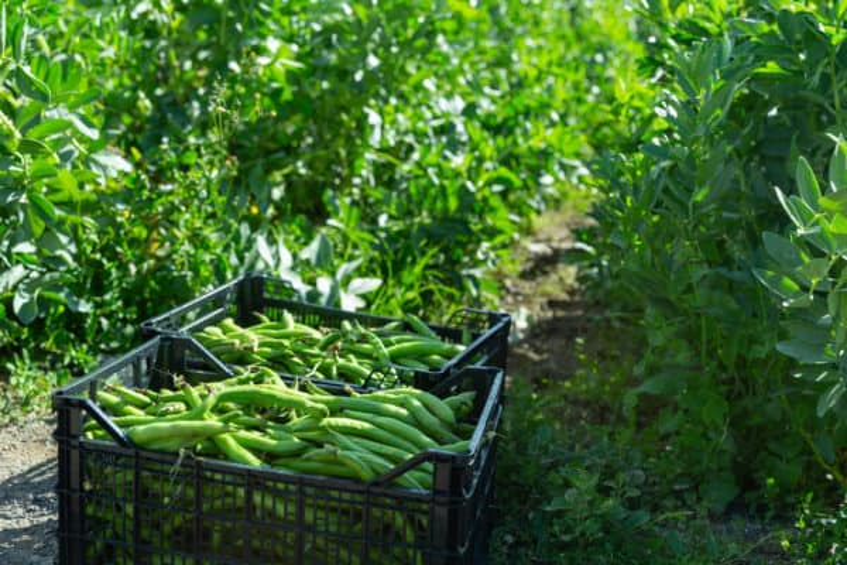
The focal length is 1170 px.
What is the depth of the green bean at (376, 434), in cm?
299.2
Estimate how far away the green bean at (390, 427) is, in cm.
302.9
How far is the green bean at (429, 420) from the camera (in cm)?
312.9
